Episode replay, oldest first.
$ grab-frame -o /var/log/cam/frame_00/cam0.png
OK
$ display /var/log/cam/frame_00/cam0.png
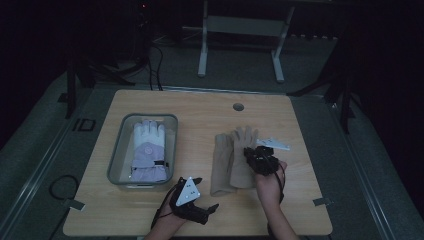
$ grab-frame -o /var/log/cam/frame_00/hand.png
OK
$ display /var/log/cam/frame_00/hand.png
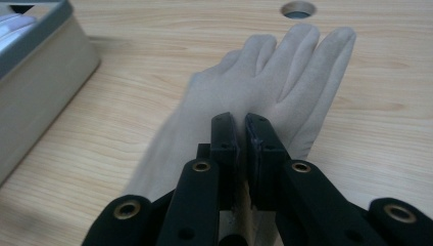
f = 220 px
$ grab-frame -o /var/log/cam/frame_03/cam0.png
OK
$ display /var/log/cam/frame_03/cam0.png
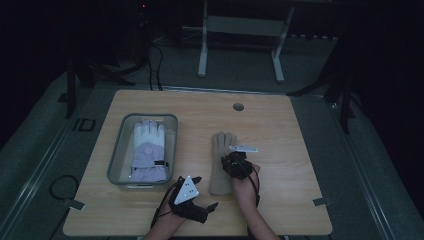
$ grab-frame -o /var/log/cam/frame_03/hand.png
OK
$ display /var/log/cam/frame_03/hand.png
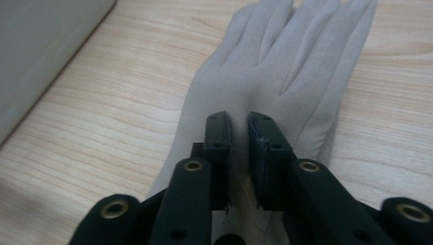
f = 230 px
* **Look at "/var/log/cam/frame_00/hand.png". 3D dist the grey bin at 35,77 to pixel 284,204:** 27.8 cm.
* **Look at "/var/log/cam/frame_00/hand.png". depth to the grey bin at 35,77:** 23.3 cm.
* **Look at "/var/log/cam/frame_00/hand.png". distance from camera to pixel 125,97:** 27.2 cm.
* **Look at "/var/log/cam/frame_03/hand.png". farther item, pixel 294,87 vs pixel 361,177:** Pixel 361,177.
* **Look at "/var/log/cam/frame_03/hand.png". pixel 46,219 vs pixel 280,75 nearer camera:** Pixel 280,75.
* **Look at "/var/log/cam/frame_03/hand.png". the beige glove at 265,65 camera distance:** 9.9 cm.
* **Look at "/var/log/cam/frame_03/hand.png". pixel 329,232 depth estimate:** 4.6 cm.
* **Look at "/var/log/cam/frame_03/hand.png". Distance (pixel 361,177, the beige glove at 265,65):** 8.3 cm.
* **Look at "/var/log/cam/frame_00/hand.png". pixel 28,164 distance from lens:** 23.5 cm.
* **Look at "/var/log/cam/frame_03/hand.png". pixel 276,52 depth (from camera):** 10.0 cm.
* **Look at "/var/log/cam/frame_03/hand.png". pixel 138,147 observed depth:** 15.2 cm.
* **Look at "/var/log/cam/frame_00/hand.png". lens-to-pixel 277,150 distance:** 7.5 cm.
